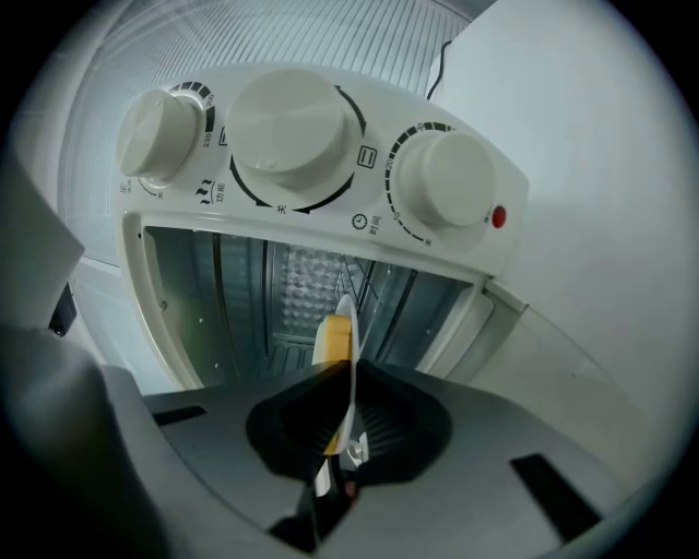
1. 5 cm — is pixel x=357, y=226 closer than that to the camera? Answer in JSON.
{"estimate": false}
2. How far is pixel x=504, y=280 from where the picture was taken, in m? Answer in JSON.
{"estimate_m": 0.087}
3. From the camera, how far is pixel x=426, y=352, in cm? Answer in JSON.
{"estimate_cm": 13.7}
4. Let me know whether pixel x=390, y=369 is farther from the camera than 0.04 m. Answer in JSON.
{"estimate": true}
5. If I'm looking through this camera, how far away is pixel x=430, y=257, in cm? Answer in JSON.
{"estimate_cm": 7.8}
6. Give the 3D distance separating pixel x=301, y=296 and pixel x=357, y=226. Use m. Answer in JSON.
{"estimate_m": 0.305}
